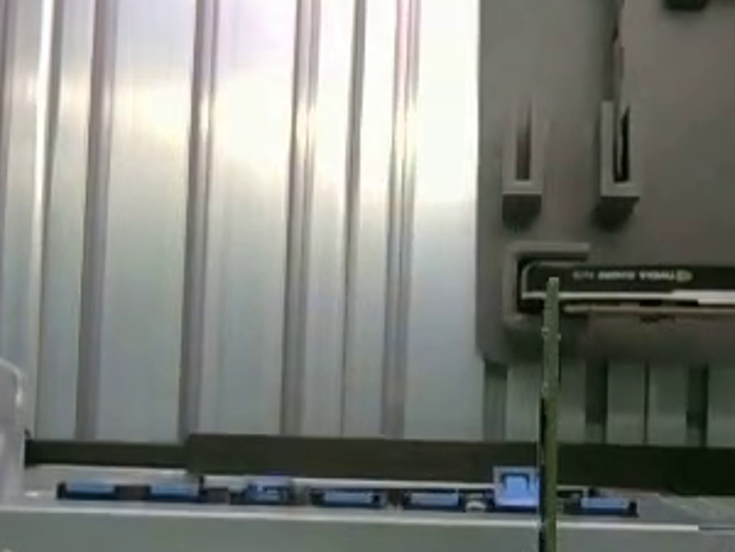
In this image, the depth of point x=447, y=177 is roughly 38.5 centimeters.
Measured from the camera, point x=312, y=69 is 39.9 centimeters away.
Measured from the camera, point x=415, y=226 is 38.4 centimeters away.
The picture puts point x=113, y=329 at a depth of 39.0 centimeters.
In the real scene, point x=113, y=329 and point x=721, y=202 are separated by 24.1 centimeters, point to point.
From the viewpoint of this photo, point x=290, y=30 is 40.3 centimeters away.
